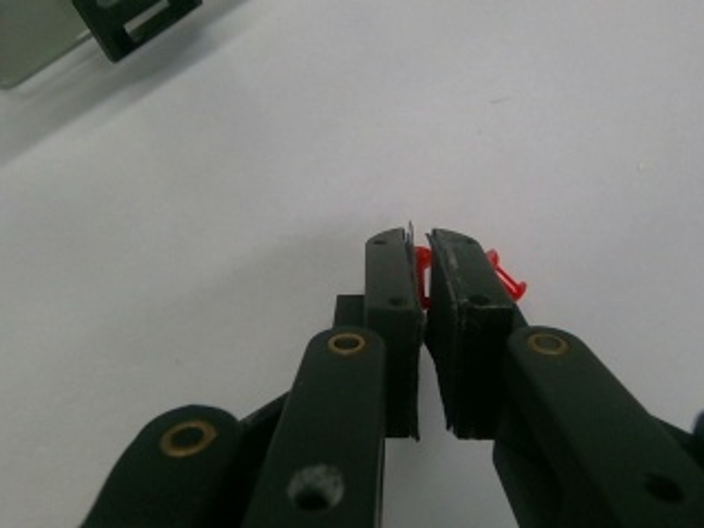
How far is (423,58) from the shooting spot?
135 millimetres

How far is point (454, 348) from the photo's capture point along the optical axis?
7.8 cm

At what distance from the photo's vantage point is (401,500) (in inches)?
4.44

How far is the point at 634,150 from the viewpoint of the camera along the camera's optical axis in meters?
0.139

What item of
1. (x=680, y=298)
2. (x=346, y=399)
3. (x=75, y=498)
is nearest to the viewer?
(x=346, y=399)

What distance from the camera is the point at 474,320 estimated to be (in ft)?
0.250

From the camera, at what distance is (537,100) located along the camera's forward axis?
138 mm

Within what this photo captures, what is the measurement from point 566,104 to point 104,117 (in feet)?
0.415

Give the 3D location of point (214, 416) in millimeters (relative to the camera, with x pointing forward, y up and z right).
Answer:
(62, -20, -18)

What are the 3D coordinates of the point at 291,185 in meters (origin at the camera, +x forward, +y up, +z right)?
(0.122, 0.020, -0.015)

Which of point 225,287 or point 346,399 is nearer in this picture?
point 346,399

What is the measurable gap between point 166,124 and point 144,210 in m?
0.023

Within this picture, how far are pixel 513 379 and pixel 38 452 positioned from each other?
10.0 centimetres

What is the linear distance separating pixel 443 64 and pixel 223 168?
6.9 cm

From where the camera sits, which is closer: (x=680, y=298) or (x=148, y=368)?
(x=148, y=368)

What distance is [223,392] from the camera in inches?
4.38

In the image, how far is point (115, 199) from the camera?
0.380 ft
